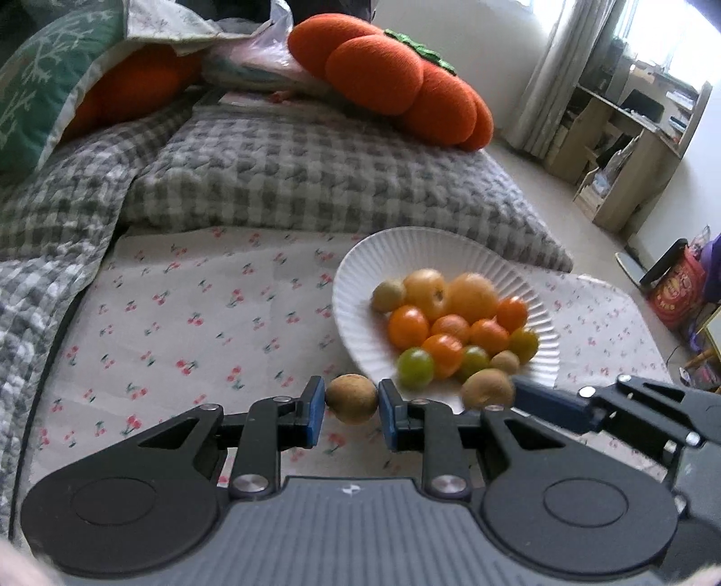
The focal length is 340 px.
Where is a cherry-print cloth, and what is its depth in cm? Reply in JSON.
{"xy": [224, 316], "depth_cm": 27.8}
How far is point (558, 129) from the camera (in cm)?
176.6
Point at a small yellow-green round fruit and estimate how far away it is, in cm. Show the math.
Location: (351, 395)
Endpoints: (351, 374), (351, 424)
Size in pixels = 424 - 374 = 50 px
Real size ~ 2.3 cm
Distance from the camera = focal length * real size / size in pixels = 340 * 2.3 / 50 = 15.6 cm
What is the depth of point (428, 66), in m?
0.38
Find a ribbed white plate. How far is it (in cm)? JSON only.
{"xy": [394, 253], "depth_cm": 32.1}
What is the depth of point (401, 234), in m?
0.33
